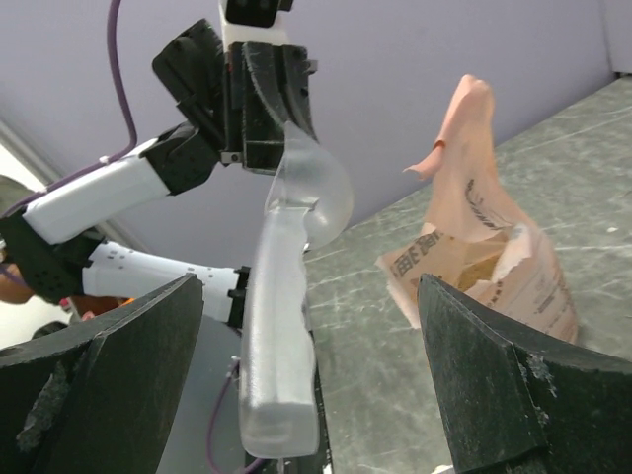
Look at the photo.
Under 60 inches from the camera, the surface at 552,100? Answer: yes
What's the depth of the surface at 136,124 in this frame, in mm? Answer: 705 millimeters
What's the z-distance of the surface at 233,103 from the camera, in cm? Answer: 31.2 centimeters
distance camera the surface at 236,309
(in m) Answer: 0.526 meters
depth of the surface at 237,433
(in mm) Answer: 543 millimeters
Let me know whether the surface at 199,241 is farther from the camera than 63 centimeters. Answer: yes
